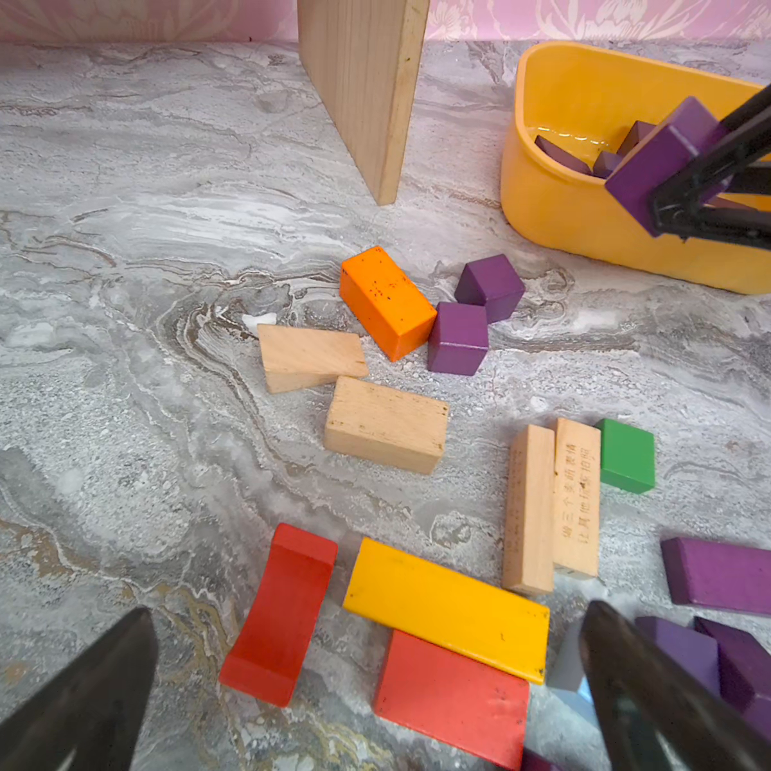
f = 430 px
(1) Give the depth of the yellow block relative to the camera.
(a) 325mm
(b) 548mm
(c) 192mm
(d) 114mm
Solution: c
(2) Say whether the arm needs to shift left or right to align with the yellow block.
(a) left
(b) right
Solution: b
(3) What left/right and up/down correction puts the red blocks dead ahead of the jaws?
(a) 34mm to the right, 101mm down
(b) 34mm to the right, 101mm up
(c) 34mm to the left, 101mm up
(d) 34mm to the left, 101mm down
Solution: a
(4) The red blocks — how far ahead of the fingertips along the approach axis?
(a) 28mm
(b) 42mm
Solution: b
